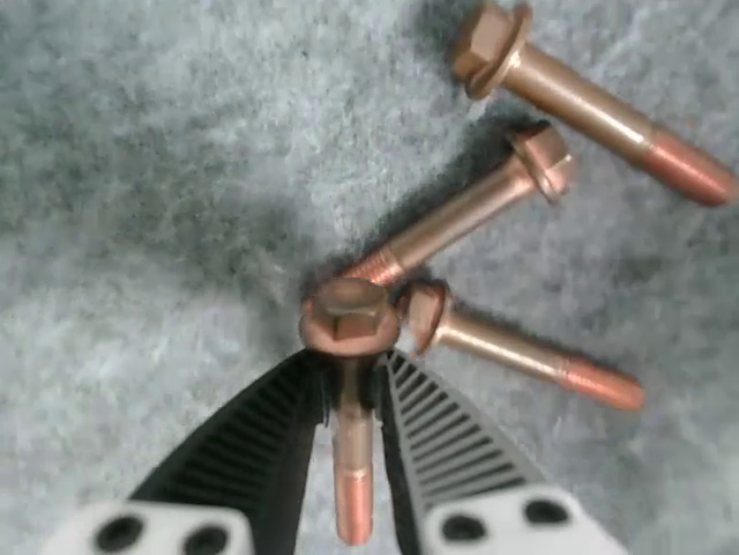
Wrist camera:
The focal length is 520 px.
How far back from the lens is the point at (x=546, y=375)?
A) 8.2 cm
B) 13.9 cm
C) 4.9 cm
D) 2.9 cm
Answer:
B
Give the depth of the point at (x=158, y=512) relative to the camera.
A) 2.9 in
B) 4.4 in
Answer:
A
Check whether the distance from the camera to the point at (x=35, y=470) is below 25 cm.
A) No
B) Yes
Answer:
B
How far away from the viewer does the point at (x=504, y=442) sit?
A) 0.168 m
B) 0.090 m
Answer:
B
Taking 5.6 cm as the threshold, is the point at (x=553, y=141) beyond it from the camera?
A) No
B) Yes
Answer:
B
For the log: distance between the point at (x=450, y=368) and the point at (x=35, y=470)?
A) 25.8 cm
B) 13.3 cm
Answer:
B
